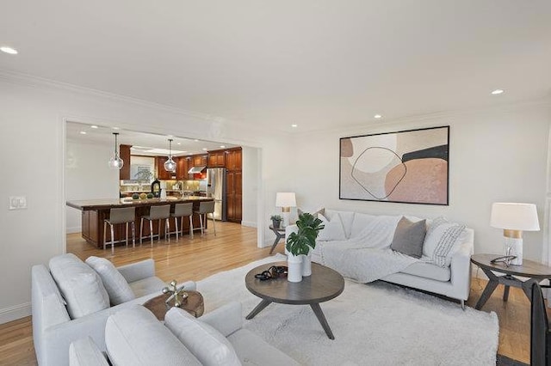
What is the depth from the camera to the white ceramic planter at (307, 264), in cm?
273.6
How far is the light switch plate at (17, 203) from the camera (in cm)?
280.1
